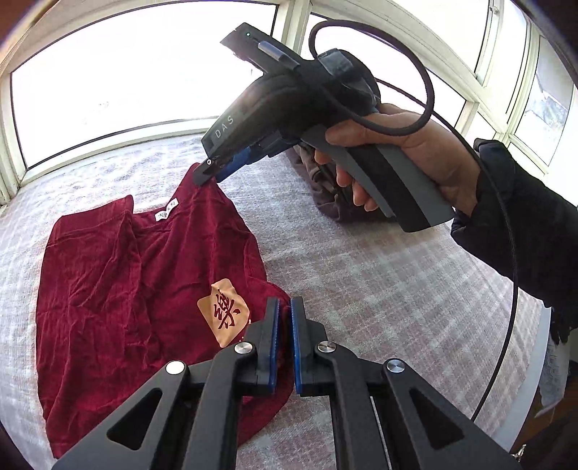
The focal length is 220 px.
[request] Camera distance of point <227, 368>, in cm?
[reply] 6.5 cm from the camera.
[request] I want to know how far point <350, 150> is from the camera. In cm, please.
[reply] Depth: 12.4 cm.
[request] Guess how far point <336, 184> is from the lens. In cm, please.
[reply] 25.4 cm, roughly.
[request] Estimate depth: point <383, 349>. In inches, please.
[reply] 7.0 in or so.
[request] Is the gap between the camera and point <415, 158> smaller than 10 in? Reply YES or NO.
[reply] YES.
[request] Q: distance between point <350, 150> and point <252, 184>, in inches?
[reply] 8.0 in
